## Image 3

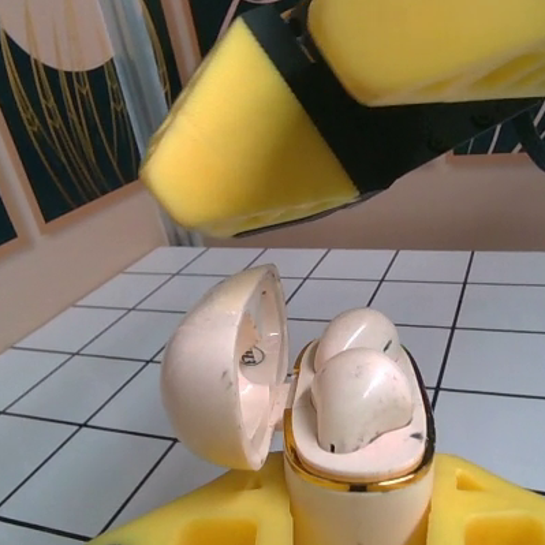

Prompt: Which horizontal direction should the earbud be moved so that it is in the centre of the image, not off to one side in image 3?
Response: left

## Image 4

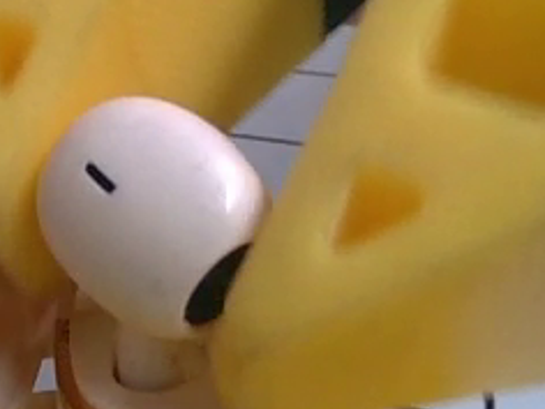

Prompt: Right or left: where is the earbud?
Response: left

